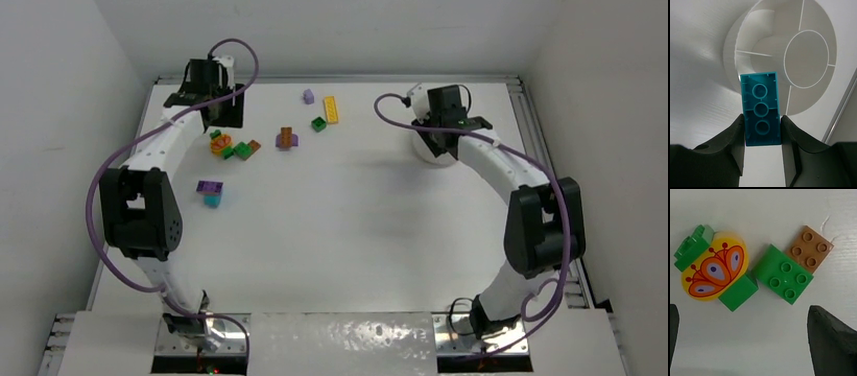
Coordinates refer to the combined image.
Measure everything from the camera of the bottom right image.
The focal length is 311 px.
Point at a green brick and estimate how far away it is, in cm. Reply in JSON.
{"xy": [782, 273], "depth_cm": 26.4}
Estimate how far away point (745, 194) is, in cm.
28.9
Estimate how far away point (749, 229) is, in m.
0.292
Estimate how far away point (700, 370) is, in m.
0.314
